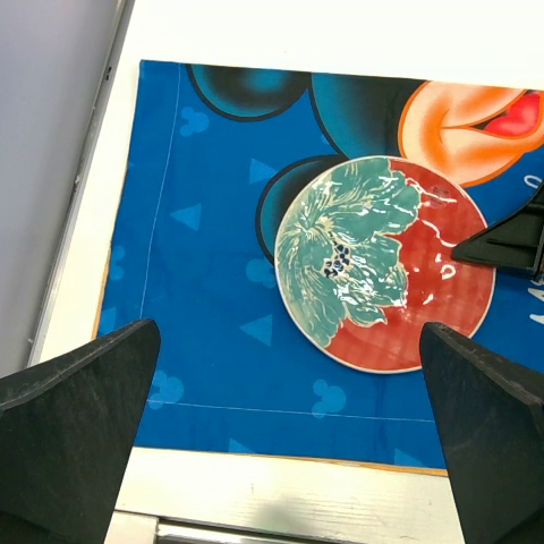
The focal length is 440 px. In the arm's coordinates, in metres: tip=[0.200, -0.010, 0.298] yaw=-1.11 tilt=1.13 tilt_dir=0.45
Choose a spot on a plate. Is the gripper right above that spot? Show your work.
Plate: pixel (384, 263)
Going straight down, the gripper lands at: (296, 369)
Offset right in the image ≈ 0.088 m
Offset up in the image ≈ 0.106 m
Image right, in the arm's axes = (cos(yaw), sin(yaw)) = (cos(-1.11), sin(-1.11)) = (0.445, -0.896)
Image up, in the arm's axes = (-sin(yaw), cos(yaw)) = (0.896, 0.445)
Move = offset right × image right + offset up × image up = 0.088 × (0.445, -0.896) + 0.106 × (0.896, 0.445) = (0.134, -0.032) m
New position = tip + move = (0.200, -0.010) + (0.134, -0.032) = (0.334, -0.042) m
Length of the move = √(0.134² + (-0.032)²) = 0.138 m
Lined up (within 0.02 m)? 0.138 ≥ 0.02, so no
